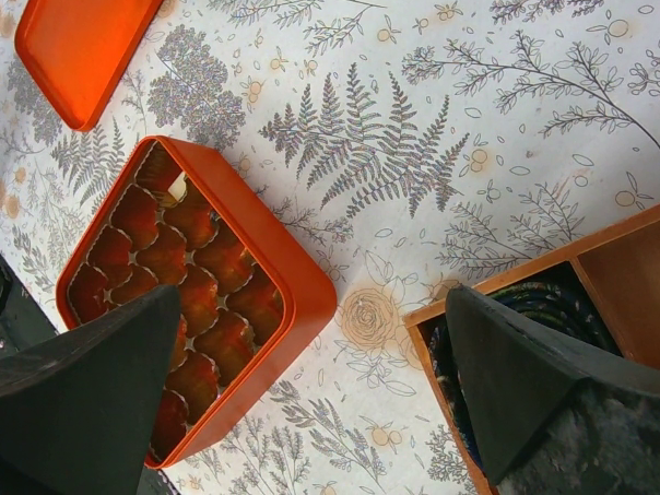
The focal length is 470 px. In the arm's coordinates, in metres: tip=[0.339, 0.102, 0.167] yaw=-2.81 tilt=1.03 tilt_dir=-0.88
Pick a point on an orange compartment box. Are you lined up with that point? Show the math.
Orange compartment box: pixel (196, 237)
Spot straight below the gripper: (451, 279)
Error right in the picture ~ -0.177 m
Error up in the picture ~ 0.029 m
Picture right, in the arm's axes = (cos(yaw), sin(yaw)) = (cos(-2.81), sin(-2.81)) = (-0.946, -0.326)
Picture up, in the arm's axes = (-sin(yaw), cos(yaw)) = (0.326, -0.946)
Move = error right * picture right + error up * picture up = -0.177 * (-0.946, -0.326) + 0.029 * (0.326, -0.946) = (0.177, 0.030) m
Goal = tip + move = (0.339, 0.102) + (0.177, 0.030) = (0.516, 0.132) m
Length of the move = sqrt(0.177**2 + 0.030**2) = 0.180 m
Lined up (within 0.02 m)? 0.180 >= 0.02, so no
